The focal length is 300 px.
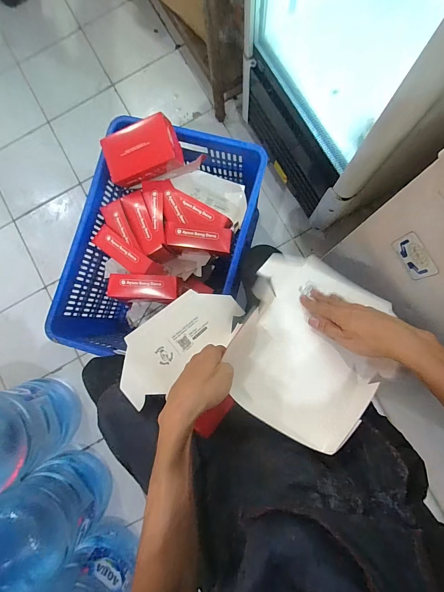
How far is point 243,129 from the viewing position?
115.5cm

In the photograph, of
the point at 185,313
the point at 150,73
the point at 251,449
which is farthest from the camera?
the point at 150,73

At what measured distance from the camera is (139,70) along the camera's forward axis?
121.6 cm

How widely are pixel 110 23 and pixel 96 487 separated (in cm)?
179.3

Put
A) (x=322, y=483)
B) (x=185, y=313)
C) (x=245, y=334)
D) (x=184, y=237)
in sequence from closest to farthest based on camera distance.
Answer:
(x=322, y=483) → (x=245, y=334) → (x=185, y=313) → (x=184, y=237)

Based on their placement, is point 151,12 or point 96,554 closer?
point 96,554

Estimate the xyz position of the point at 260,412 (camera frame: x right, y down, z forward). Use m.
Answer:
(0.055, 0.166, 0.427)

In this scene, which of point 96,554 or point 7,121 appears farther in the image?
point 7,121

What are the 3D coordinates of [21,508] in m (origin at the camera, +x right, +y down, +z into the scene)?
(-0.515, 0.545, 0.773)

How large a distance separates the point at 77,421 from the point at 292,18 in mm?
1373

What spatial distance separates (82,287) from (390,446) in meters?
0.785

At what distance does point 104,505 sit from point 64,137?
1.399 metres

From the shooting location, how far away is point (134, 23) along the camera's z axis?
4.020 ft

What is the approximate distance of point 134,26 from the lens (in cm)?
122.4

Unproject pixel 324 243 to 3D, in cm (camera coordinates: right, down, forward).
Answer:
(36.5, -18.8, 107.5)

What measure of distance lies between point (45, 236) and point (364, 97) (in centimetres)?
117.7

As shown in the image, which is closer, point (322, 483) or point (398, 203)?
point (322, 483)

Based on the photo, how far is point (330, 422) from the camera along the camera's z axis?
408 millimetres

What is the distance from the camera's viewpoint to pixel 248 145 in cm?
74.8

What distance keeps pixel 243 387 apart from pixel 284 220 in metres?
0.810

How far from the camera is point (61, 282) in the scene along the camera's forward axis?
0.762m

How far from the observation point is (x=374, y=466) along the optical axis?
370mm

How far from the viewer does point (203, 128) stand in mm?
1167
